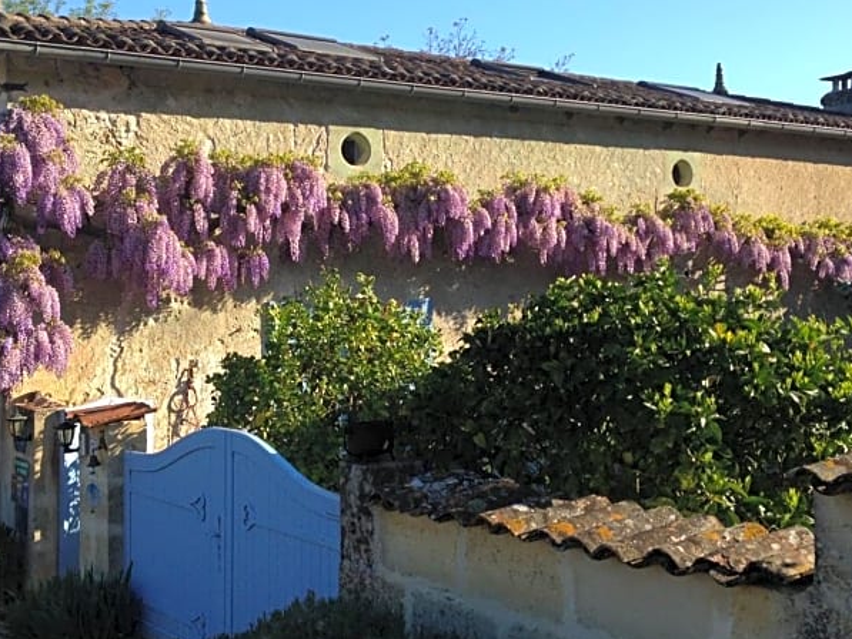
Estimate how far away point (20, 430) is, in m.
8.26
